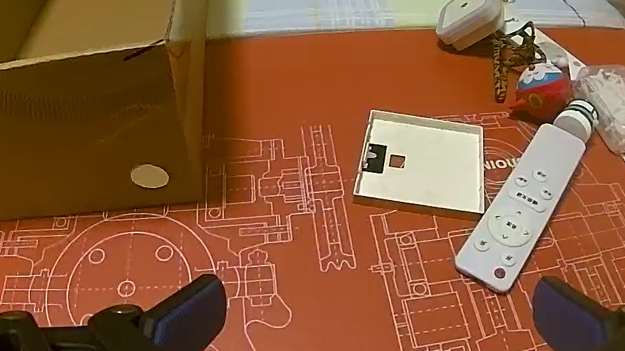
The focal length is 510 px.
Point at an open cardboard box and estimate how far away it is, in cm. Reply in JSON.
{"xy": [55, 107], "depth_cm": 23.6}
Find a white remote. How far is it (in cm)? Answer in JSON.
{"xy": [520, 205], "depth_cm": 32.9}
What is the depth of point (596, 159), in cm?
38.8
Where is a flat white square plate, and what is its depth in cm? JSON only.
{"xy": [421, 164], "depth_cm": 36.6}
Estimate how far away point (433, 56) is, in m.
0.463
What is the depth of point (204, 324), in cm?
11.6
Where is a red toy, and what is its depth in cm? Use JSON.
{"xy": [543, 90], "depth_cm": 38.3}
